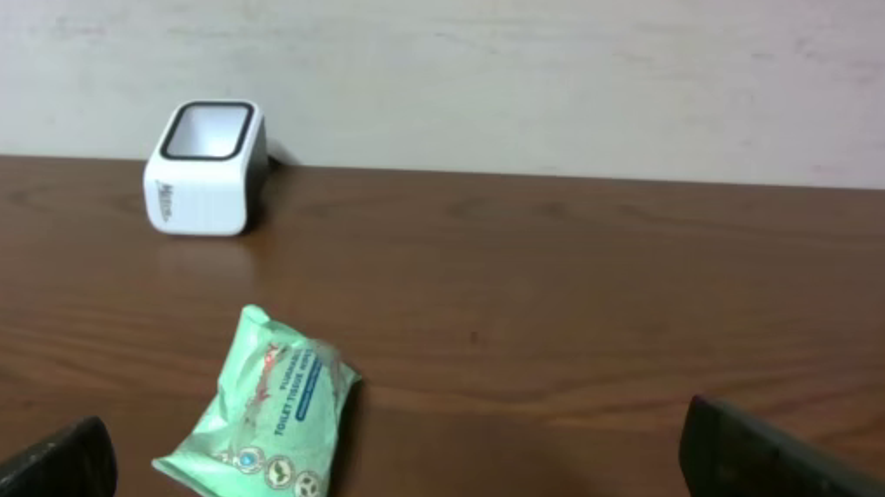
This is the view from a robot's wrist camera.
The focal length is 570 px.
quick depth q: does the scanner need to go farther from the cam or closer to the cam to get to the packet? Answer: Closer.
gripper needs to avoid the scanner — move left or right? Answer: Right.
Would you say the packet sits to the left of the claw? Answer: Yes.
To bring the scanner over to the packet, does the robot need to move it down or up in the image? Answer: Down.
